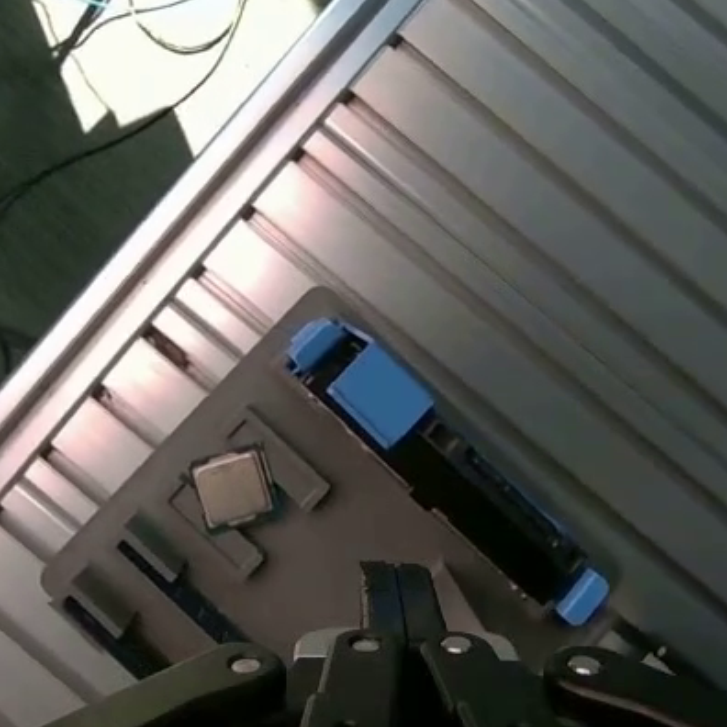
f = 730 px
Set the gripper width for the small square chip: how wide is it?
Answer:
3.5 centimetres
